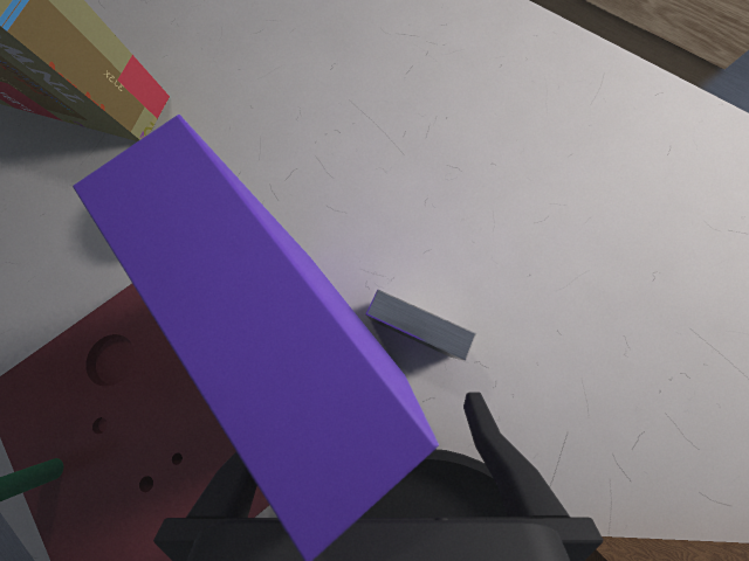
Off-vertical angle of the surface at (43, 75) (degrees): 0
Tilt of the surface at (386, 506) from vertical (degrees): 90
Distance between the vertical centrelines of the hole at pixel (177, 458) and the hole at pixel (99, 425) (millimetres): 57
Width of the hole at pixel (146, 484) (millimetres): 9
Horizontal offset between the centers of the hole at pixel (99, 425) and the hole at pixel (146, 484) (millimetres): 49
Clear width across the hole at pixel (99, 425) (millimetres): 10
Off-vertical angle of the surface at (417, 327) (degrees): 90
